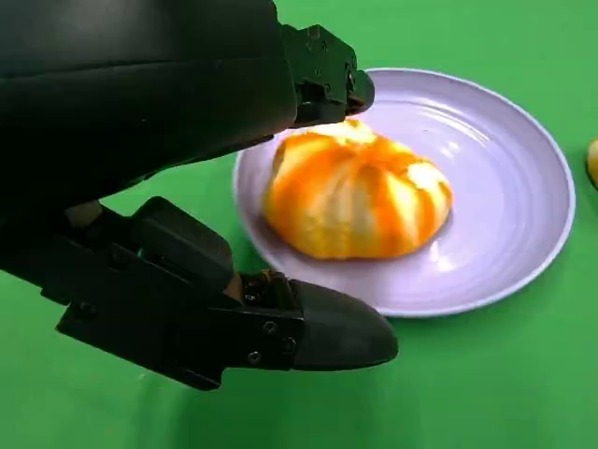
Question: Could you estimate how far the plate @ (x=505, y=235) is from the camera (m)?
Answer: About 0.213 m

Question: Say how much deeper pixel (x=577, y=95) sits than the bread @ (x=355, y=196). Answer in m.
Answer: About 0.099 m

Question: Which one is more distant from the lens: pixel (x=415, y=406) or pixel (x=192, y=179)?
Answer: Pixel (x=192, y=179)

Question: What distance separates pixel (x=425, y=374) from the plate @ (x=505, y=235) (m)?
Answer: About 0.095 m

